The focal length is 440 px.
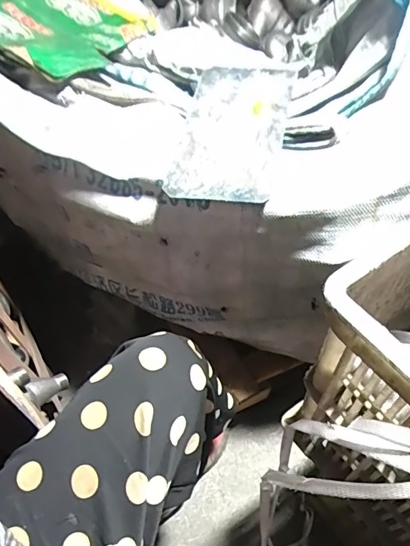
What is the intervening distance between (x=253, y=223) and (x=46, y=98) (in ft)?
1.138

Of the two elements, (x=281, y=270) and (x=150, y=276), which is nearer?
(x=281, y=270)

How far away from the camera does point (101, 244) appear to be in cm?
63.7

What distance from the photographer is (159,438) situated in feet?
1.275

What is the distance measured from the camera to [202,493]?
744 millimetres

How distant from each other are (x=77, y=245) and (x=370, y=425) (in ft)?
1.672

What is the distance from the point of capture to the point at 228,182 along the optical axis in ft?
1.677

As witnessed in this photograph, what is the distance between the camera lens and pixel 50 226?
667mm

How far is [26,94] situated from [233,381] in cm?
51.8

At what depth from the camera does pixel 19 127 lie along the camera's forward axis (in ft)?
2.461

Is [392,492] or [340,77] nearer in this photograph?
[392,492]

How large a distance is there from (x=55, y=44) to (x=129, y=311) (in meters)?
0.398

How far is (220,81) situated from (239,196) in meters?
0.203

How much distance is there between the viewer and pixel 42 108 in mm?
694

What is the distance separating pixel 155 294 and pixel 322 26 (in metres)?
0.425

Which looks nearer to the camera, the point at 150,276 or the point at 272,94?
the point at 272,94

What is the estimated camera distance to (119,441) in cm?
37.9

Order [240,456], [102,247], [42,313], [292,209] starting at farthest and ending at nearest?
[42,313]
[240,456]
[102,247]
[292,209]

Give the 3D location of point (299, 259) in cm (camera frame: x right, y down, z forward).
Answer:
(11.7, -1.0, 54.9)

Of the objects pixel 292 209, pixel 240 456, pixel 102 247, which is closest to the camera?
pixel 292 209

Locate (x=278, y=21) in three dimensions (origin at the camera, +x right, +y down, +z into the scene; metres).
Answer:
(0.162, -0.492, 1.049)

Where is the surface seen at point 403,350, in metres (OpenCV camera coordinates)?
(0.130, 0.052, 0.273)

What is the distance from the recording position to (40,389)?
2.067 ft
